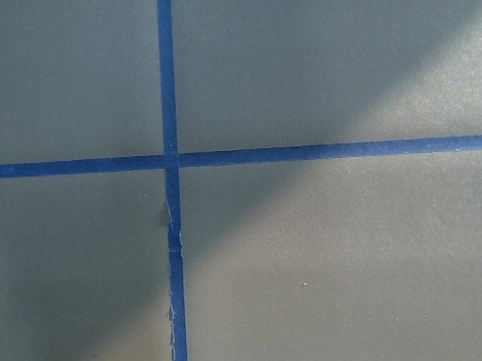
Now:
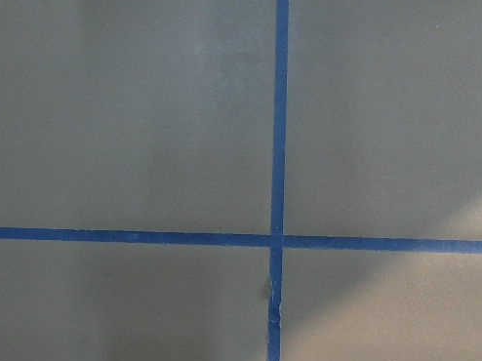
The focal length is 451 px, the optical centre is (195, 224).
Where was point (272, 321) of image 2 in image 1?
[173, 250]
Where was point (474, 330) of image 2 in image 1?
[391, 238]
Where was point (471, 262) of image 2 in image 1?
[384, 165]
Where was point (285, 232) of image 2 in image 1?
[180, 150]
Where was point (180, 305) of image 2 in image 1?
[70, 243]
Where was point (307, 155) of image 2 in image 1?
[198, 60]
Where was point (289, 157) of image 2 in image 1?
[177, 64]
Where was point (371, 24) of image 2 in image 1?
out of view
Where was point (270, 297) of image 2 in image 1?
[169, 224]
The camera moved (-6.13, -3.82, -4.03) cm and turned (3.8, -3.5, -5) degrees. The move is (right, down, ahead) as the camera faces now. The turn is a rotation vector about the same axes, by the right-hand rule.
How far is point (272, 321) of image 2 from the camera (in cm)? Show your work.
Match in image 1: (173, 250)
Lens distortion: small
With the camera's turn undone = (173, 250) rotated by (-3.8, 3.5, 5) degrees = (197, 279)
Parallax in x = 197 - 272 = -75 px
Pixels from centre = 197 - 195 = 2 px
Depth = (focal length * move right - pixels from centre * move ahead) / parallax = (451 * (-6.13) - 2 * (-4.03)) / (-75) = (-2764.63 - (-8.06)) / (-75) = -2756.57 / (-75) = 36.8 cm
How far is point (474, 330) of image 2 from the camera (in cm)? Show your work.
Match in image 1: (391, 238)
Lens distortion: small
With the camera's turn undone = (391, 238) rotated by (-3.8, 3.5, 5) degrees = (422, 288)
Parallax in x = 422 - 474 = -52 px
Pixels from centre = 422 - 195 = 227 px
Depth = (focal length * move right - pixels from centre * move ahead) / parallax = (451 * (-6.13) - 227 * (-4.03)) / (-52) = (-2764.63 - (-914.81)) / (-52) = -1849.82 / (-52) = 35.6 cm
